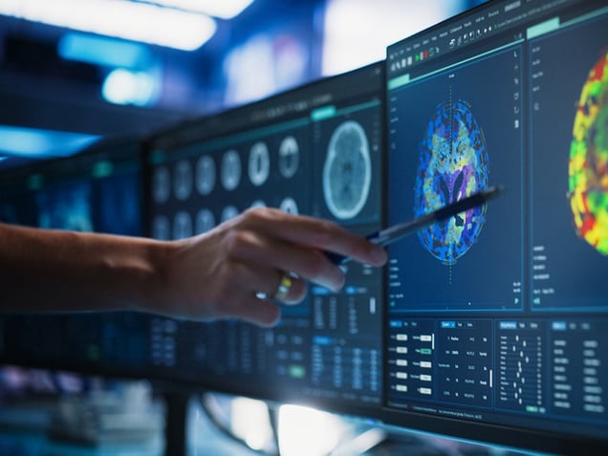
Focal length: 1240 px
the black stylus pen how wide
Approximately 9 millimeters.
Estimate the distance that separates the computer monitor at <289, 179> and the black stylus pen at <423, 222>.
Approximately 282 millimeters.
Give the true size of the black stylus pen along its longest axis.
Approximately 149 millimeters.
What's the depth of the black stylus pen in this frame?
Approximately 989 millimeters.
